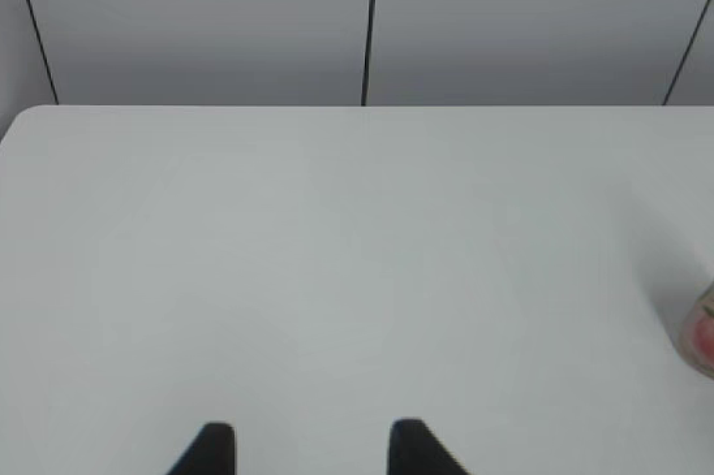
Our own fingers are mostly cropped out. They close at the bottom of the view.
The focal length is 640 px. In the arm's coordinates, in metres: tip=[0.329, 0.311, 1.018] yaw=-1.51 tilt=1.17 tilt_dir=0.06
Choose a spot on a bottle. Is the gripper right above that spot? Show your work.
Bottle: pixel (702, 333)
Where the gripper would land: below the picture
Error right in the picture ≈ 0.267 m
Error up in the picture ≈ 0.228 m
Picture right, in the arm's axes = (cos(yaw), sin(yaw)) = (cos(-1.51), sin(-1.51)) = (0.061, -0.998)
Picture up, in the arm's axes = (-sin(yaw), cos(yaw)) = (0.998, 0.061)
Move = error right × picture right + error up × picture up = 0.267 × (0.061, -0.998) + 0.228 × (0.998, 0.061) = (0.244, -0.253) m
New position = tip + move = (0.329, 0.311) + (0.244, -0.253) = (0.573, 0.058) m
Distance to move = √(0.244² + (-0.253)²) = 0.351 m
Lined up (within 0.02 m)? 0.351 ≥ 0.02, so no
